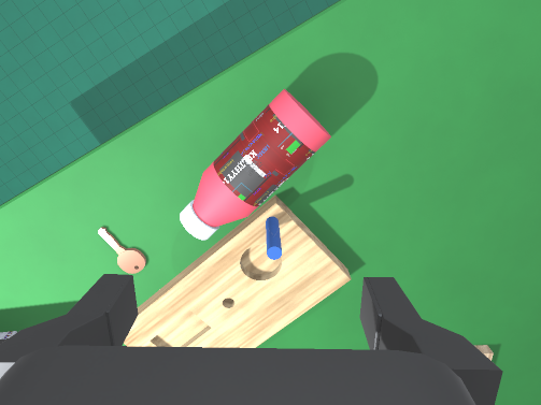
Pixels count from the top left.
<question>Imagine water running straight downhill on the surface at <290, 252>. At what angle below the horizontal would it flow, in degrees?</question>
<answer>0</answer>
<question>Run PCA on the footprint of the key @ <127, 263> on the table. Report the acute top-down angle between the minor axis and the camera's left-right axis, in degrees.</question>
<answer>31</answer>
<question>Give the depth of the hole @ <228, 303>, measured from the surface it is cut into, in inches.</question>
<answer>0.4</answer>
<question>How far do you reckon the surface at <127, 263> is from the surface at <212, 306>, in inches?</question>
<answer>3.3</answer>
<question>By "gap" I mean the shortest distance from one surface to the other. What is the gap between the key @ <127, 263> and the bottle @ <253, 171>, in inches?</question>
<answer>2.6</answer>
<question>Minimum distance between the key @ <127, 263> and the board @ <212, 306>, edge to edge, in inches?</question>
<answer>1.0</answer>
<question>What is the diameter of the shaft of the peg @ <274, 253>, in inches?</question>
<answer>0.4</answer>
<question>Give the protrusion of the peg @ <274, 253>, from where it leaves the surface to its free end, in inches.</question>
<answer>1.8</answer>
